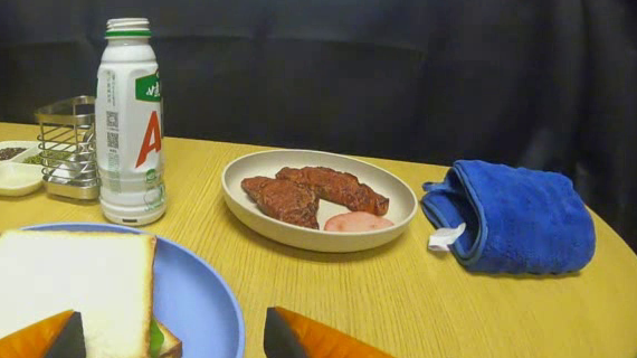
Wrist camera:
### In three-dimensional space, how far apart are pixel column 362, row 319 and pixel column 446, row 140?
21.2 inches

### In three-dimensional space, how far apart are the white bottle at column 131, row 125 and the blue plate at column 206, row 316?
7.1 inches

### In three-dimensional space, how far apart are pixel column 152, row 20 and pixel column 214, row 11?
4.5 inches

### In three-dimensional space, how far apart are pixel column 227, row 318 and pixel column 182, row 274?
2.2 inches

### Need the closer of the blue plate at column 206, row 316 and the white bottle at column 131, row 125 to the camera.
the blue plate

